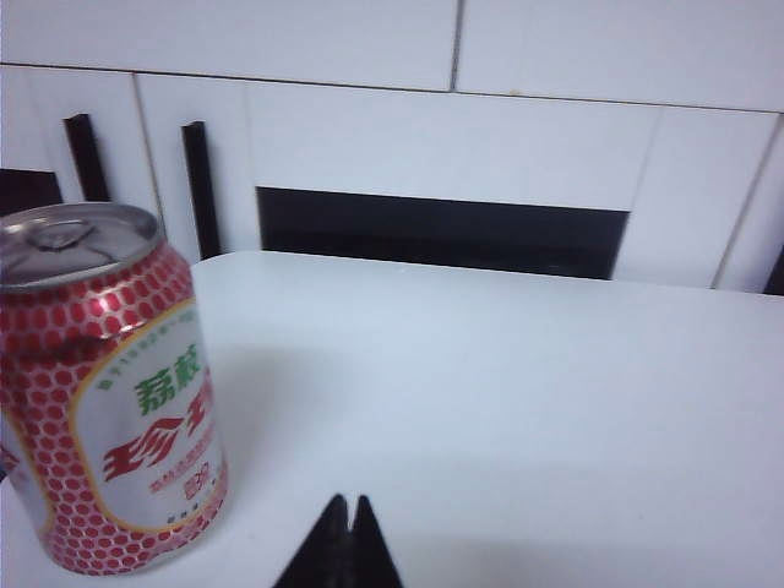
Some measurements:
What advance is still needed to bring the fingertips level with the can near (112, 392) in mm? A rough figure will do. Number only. 50
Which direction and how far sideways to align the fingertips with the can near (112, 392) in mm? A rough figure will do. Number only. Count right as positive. -69
